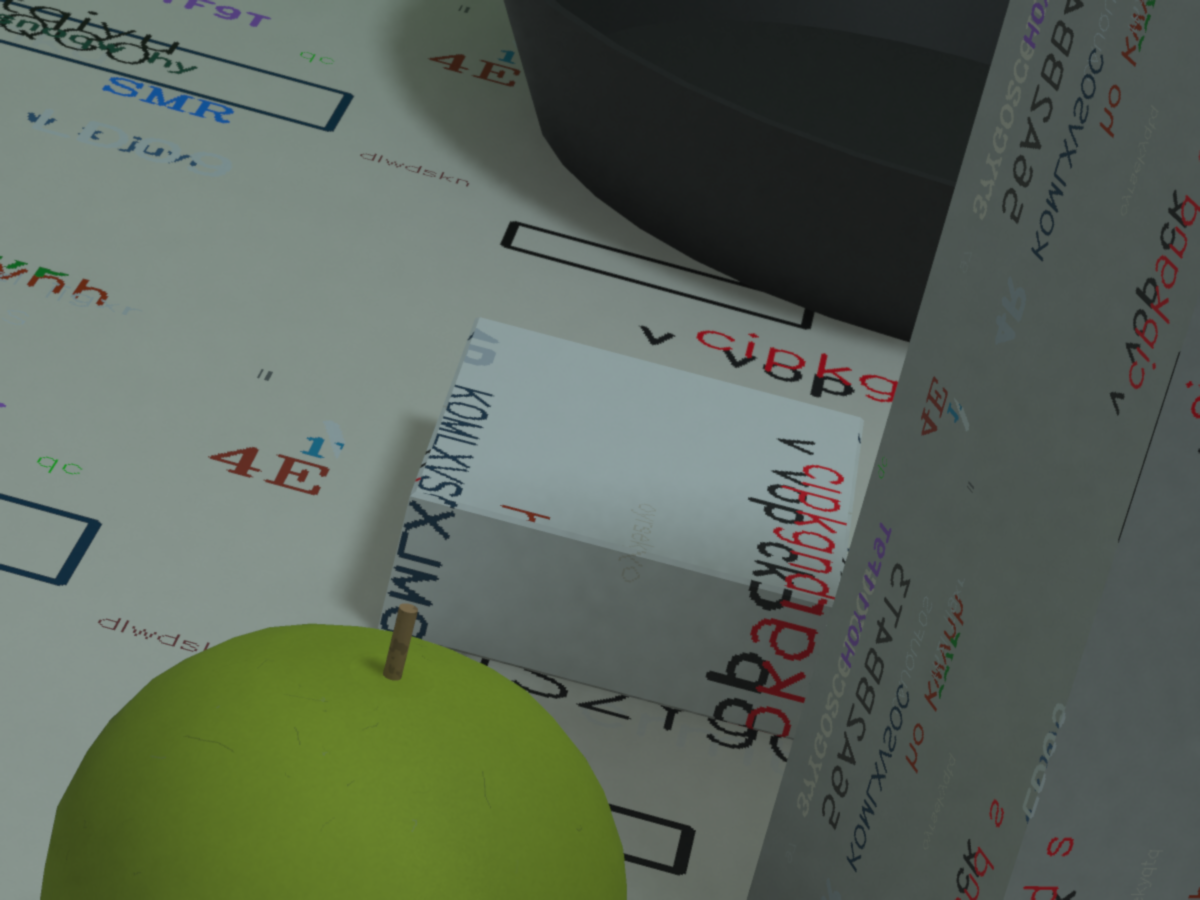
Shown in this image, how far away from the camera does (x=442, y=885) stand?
0.52 meters

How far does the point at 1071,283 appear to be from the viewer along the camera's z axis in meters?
0.57

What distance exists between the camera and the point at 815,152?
2.782 ft

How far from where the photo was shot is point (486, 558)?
69.9cm

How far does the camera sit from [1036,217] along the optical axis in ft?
1.89

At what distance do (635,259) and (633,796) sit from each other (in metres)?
0.23

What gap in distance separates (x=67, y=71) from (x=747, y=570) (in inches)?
10.75

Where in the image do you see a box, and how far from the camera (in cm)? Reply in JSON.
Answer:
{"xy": [629, 527], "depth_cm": 70.3}

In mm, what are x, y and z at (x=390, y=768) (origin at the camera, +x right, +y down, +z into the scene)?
(-27, 40, 525)

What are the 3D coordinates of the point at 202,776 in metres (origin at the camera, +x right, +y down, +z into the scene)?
(-0.051, 0.042, 0.525)

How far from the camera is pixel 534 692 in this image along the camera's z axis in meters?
0.70

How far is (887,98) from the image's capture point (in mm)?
1009

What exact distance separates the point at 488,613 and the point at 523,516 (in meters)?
0.02

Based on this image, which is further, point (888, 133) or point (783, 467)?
point (888, 133)

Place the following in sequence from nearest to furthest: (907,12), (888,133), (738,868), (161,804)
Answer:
(161,804), (738,868), (888,133), (907,12)

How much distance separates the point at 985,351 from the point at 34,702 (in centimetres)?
17.0

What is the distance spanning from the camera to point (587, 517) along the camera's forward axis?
703 millimetres

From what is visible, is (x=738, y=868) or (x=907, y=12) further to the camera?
(x=907, y=12)
